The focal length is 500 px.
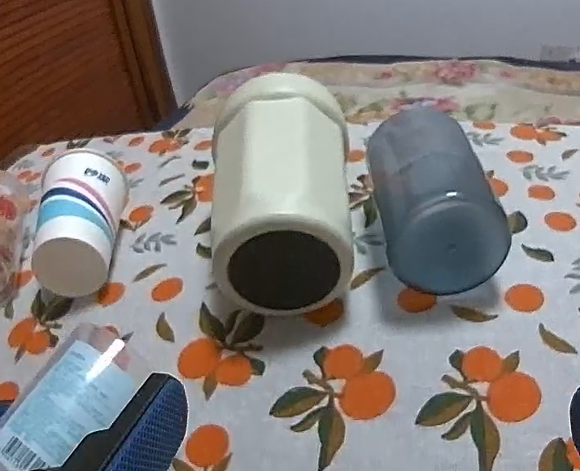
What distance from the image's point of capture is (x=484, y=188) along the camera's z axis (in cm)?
22.4

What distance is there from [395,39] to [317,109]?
1.974 metres

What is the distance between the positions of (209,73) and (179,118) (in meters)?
1.271

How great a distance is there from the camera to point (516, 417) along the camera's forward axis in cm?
18.3

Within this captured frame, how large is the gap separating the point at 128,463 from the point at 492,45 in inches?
87.37

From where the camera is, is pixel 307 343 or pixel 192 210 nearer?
pixel 307 343

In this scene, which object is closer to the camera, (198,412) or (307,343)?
(198,412)

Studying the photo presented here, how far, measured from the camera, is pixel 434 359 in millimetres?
219

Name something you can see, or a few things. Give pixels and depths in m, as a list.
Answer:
- cream tumbler [283, 210]: 0.220 m
- orange-print tablecloth [393, 433]: 0.193 m
- striped paper cup [76, 222]: 0.290 m
- blue-grey cup [433, 210]: 0.220 m

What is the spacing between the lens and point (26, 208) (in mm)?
379

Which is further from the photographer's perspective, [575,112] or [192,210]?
[575,112]

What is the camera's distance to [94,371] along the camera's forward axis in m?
0.176

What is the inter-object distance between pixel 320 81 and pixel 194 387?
3.961 feet

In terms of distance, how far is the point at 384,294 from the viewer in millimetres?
261

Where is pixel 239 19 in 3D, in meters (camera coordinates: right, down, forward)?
(-0.266, -1.004, 2.201)

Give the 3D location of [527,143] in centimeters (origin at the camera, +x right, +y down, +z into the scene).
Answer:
(18.8, -7.5, 36.4)

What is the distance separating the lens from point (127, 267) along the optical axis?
0.325 m

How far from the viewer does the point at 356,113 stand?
1.128 meters
